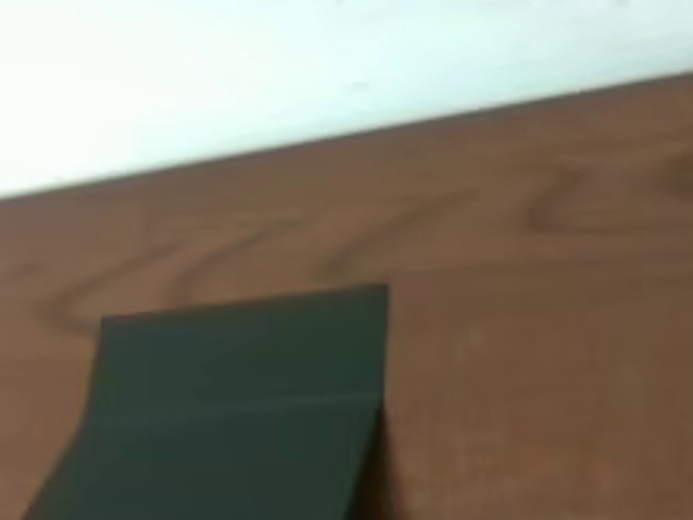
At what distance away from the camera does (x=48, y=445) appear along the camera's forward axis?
690 millimetres

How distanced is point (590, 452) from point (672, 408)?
2.05 inches

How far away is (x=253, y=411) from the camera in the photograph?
638mm

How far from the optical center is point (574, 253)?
617 mm

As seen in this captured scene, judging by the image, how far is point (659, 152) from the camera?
2.077 feet

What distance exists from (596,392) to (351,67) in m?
0.282

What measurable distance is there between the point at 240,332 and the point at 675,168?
0.965 ft

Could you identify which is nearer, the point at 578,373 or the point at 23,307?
the point at 578,373

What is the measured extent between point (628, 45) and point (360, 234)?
214 mm

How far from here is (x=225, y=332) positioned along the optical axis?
682 millimetres

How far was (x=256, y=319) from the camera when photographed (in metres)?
0.678

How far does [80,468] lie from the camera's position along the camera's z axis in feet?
2.124

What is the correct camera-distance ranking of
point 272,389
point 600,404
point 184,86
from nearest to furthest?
point 600,404 → point 272,389 → point 184,86

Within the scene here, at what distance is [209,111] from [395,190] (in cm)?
14.8

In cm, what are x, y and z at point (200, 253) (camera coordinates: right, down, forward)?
(-9.3, -0.3, 72.7)

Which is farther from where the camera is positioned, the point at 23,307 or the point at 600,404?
the point at 23,307

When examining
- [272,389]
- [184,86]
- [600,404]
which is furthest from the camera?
[184,86]

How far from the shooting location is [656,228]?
605 millimetres

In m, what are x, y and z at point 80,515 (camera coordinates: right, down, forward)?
(-0.146, 0.145, 0.607)

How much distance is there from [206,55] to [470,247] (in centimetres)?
21.6

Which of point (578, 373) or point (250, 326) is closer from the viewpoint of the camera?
point (578, 373)

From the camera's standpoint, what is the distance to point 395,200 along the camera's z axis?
0.691 m

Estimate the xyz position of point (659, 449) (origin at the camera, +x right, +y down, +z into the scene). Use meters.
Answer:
(0.170, 0.102, 0.533)
